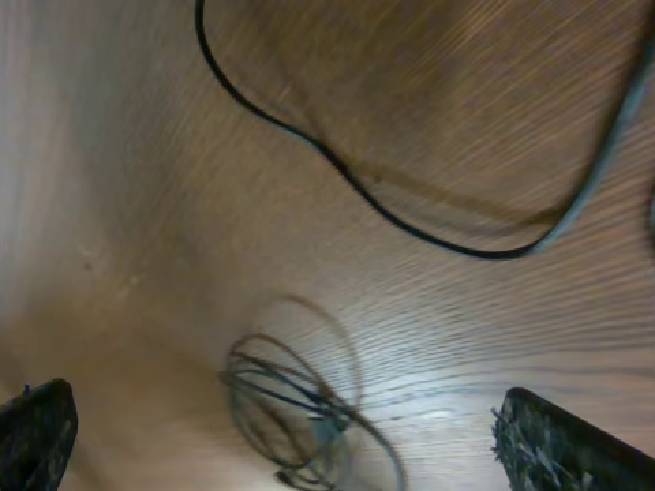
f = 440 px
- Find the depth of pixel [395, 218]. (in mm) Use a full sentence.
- Seen from the camera, pixel [395, 218] lies at a depth of 189 mm.
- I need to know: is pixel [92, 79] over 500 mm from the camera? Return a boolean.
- false
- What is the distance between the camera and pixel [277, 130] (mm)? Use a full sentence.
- From where the picture was taken, pixel [277, 130] is about 199 mm away.
